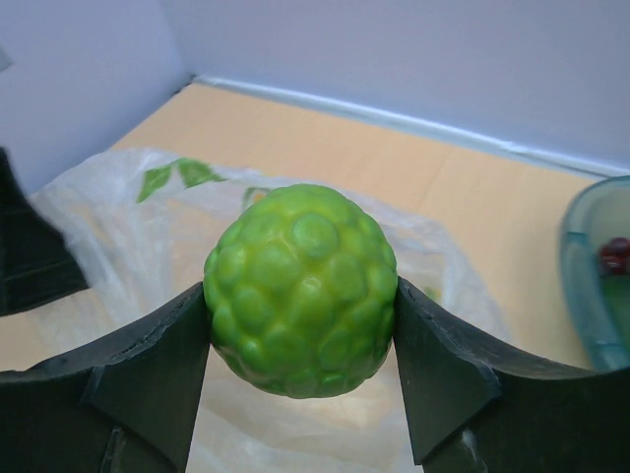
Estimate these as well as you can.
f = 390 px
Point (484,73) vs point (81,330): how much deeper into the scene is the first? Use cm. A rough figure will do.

8 centimetres

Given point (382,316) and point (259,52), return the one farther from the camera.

point (259,52)

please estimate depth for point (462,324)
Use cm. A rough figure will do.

10 centimetres

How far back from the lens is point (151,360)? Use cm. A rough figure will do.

9 centimetres

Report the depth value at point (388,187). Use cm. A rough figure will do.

52 centimetres

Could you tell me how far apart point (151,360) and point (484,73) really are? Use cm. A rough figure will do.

54 centimetres

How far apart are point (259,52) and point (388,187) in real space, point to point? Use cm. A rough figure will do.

35 centimetres

